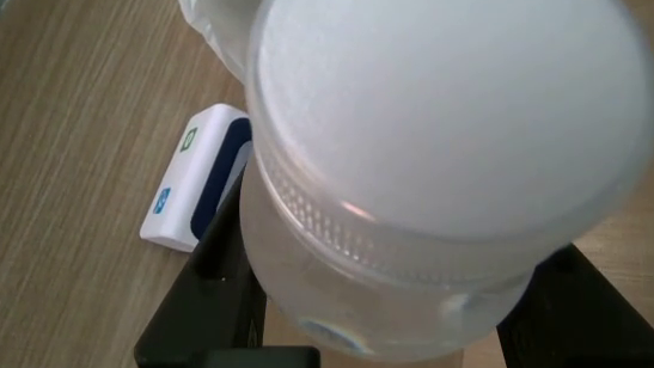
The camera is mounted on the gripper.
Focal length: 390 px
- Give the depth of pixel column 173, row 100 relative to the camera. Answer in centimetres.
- 29.0 cm
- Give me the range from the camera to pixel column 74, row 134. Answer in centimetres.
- 25.3 cm
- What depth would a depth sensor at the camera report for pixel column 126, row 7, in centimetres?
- 28.2 cm
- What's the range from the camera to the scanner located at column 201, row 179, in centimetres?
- 23.8 cm
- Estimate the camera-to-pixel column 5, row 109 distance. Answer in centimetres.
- 23.5 cm
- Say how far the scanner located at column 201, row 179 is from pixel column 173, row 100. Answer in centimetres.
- 8.8 cm
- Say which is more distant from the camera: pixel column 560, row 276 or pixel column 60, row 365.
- Pixel column 60, row 365
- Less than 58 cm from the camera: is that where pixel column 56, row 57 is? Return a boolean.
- True
